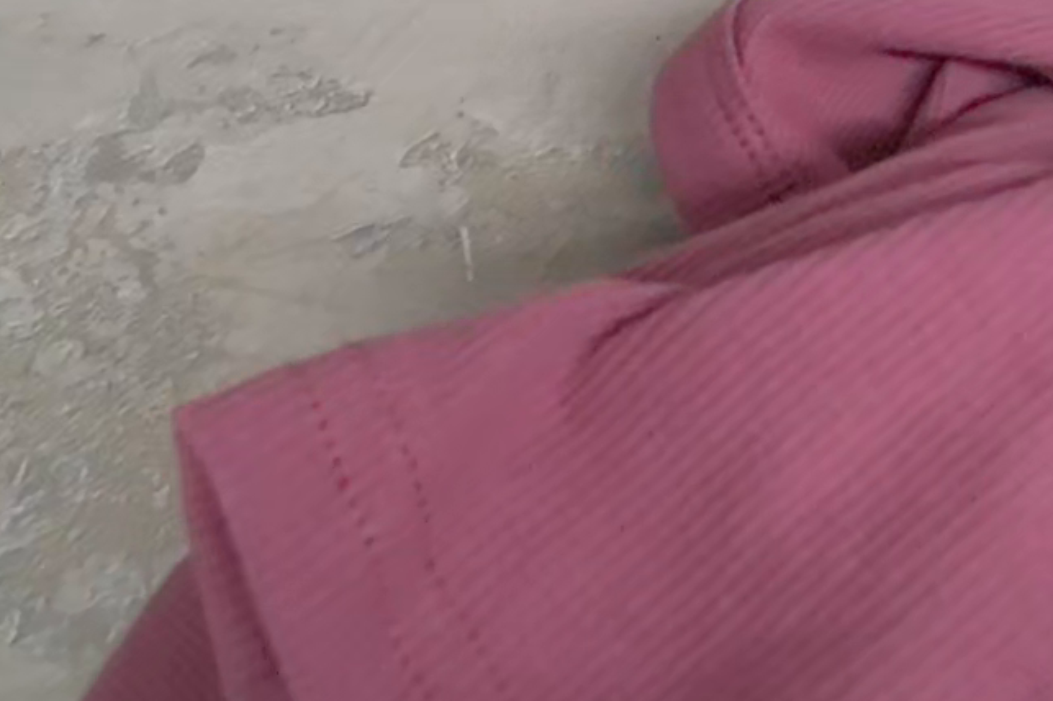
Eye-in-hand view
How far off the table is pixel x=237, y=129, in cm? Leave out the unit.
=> 0.0
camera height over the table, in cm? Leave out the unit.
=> 16.8
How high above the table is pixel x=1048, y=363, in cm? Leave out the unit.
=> 6.9
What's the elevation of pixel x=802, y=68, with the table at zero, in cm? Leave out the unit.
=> 4.1
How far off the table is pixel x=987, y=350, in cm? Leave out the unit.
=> 7.0
